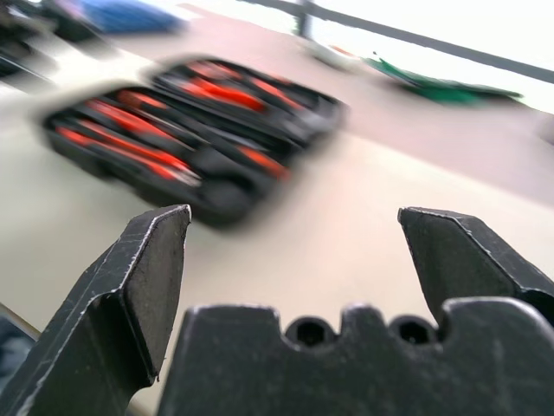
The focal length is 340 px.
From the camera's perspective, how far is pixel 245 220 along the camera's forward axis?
290 millimetres

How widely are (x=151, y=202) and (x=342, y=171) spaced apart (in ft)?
0.65

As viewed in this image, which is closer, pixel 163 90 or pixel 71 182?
pixel 71 182

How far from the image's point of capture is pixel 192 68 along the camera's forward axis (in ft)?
1.54

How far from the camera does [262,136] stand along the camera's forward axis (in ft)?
1.20

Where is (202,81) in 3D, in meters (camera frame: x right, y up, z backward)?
(-0.096, 0.159, -0.443)

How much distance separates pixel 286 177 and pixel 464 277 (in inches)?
10.32

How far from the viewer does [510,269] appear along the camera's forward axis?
0.206 ft

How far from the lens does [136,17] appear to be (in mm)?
620

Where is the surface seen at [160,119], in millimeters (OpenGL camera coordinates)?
(-123, 90, -363)

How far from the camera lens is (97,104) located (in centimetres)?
36.6

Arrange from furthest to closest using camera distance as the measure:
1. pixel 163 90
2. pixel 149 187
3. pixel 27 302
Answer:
pixel 163 90 → pixel 149 187 → pixel 27 302

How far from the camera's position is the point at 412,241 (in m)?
0.10

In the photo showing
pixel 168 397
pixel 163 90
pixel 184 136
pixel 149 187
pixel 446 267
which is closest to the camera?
pixel 168 397

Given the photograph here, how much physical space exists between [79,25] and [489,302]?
36.9 centimetres

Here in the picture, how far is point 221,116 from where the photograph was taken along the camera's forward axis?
37.7cm

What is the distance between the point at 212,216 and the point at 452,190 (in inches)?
10.49

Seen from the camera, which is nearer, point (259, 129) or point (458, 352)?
point (458, 352)

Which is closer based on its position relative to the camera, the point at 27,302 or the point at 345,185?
the point at 27,302

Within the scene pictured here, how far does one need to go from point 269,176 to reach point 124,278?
0.25 meters

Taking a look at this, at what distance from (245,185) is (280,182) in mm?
37

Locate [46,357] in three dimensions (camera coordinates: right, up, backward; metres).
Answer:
(-0.035, -0.023, -0.051)

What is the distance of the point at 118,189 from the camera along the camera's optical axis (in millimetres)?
298
